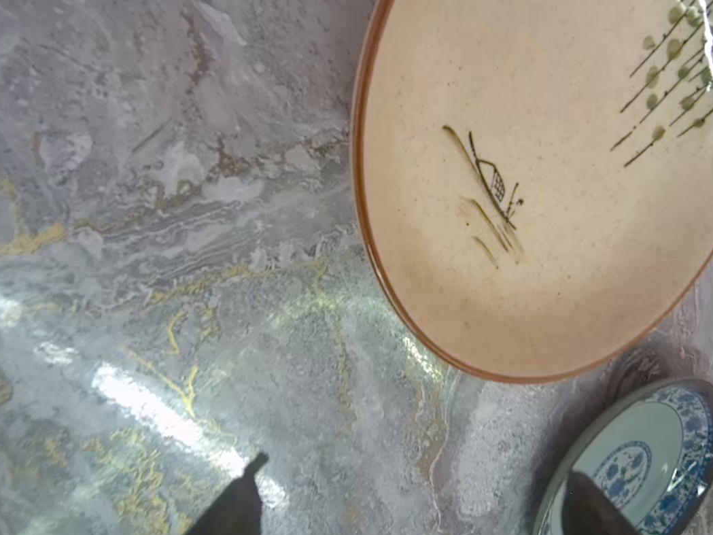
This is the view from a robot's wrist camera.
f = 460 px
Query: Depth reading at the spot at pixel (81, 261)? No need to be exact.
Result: The spot at pixel (81, 261) sits about 14cm away.
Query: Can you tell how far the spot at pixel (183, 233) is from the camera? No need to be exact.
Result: Approximately 15cm.
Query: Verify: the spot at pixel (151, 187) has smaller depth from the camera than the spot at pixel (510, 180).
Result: Yep.
